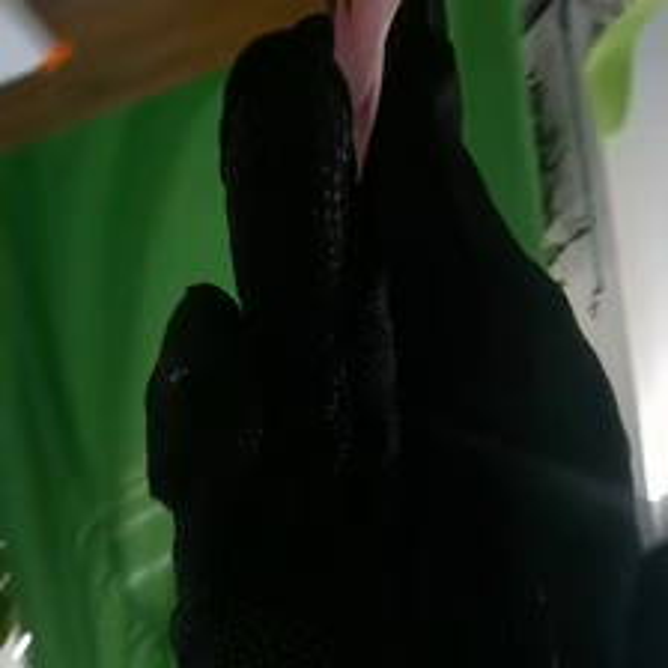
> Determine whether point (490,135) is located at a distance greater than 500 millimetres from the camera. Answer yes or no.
yes
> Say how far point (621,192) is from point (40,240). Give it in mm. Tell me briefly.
The estimated distance from point (40,240) to point (621,192) is 3401 millimetres.
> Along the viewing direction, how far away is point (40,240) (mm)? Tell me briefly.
Looking through the camera, point (40,240) is about 1063 millimetres away.
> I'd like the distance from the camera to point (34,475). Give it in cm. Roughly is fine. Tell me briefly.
Along the camera's viewing axis, point (34,475) is 109 centimetres out.
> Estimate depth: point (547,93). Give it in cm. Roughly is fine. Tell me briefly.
The z-distance from the camera to point (547,93) is 256 centimetres.
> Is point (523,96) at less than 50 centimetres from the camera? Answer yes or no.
no
